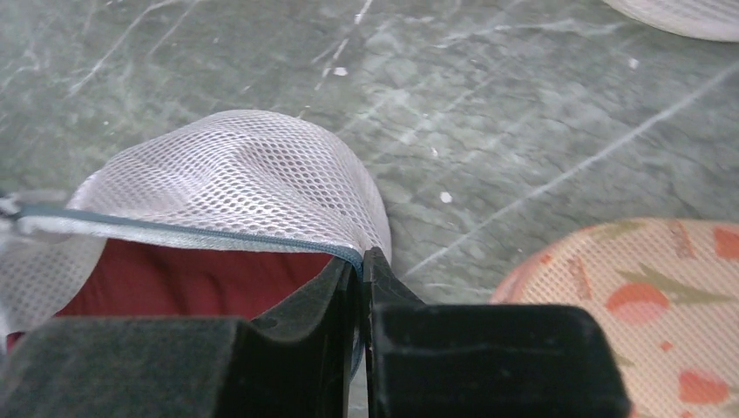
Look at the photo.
How far into the scene is the bra at <192, 284>, counting from the camera in millimetres? Roughly is fine. Just the number. 209
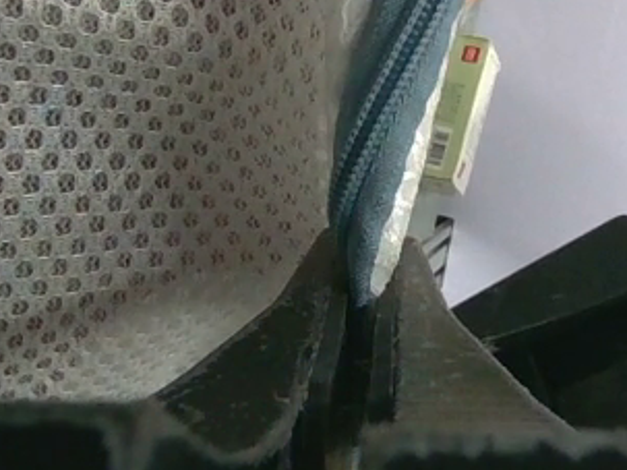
How far into the scene is the spot at <44, 303>, counting from the camera in millimetres? Roughly is fine. Just the number. 160
